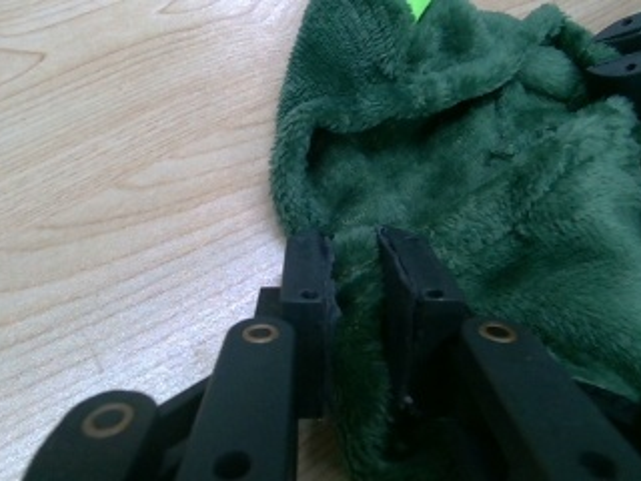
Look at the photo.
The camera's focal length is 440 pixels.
Depth to the spot at pixel 469,113, please. Give it in meters. Return JSON.
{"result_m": 0.124}
Depth to the spot at pixel 159,311, please. Give it in meters. Return JSON.
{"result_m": 0.106}
Depth to the spot at pixel 417,89, please. Give it in meters. Return JSON.
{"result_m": 0.115}
Depth to the spot at pixel 471,227, please. Give it in meters. Return JSON.
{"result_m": 0.095}
